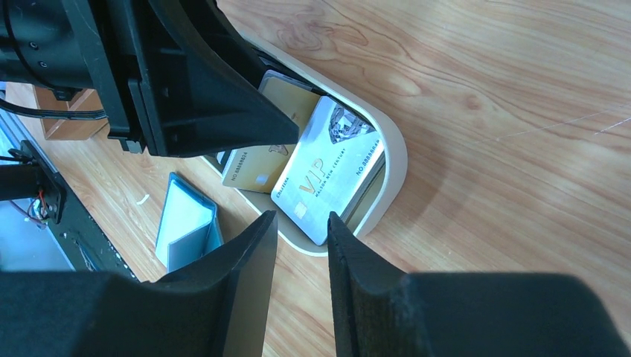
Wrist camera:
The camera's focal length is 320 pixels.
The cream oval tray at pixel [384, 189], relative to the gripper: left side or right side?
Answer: right
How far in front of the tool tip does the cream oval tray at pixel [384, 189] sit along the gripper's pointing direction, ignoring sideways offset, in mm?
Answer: 26
